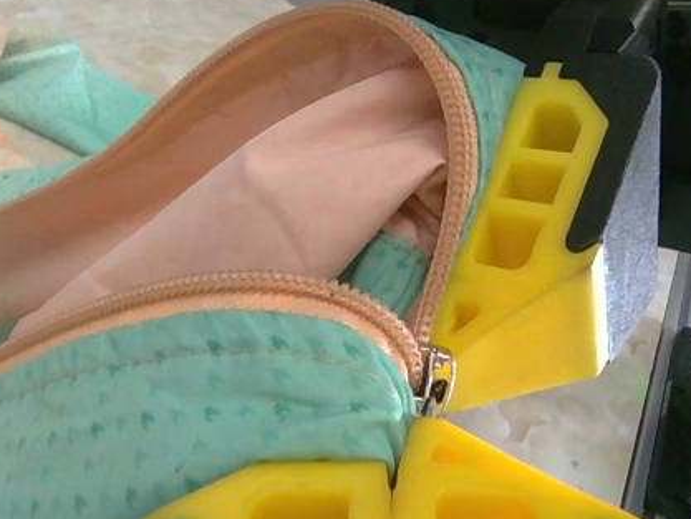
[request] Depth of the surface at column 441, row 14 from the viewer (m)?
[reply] Around 0.150 m.
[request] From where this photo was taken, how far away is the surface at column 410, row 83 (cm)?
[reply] Around 11.6 cm.
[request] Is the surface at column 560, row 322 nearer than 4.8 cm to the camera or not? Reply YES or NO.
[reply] NO.
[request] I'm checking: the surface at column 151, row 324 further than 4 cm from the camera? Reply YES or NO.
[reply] YES.
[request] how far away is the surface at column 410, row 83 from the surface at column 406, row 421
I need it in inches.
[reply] Around 2.4 in.
